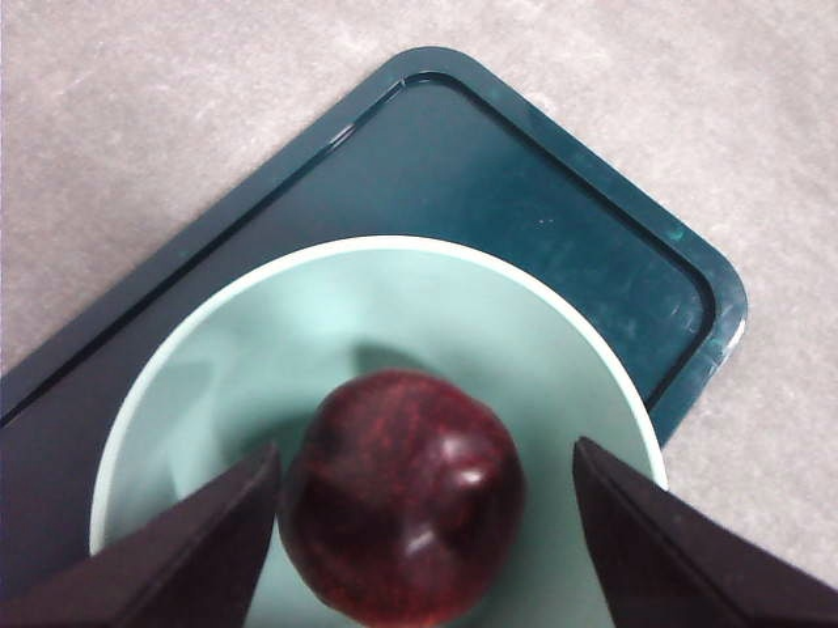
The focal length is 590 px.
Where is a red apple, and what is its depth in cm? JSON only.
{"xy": [402, 497], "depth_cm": 12.5}
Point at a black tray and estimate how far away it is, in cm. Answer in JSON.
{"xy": [435, 151], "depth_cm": 22.3}
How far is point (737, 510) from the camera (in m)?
0.194
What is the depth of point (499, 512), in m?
0.132
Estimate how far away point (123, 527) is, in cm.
12.6
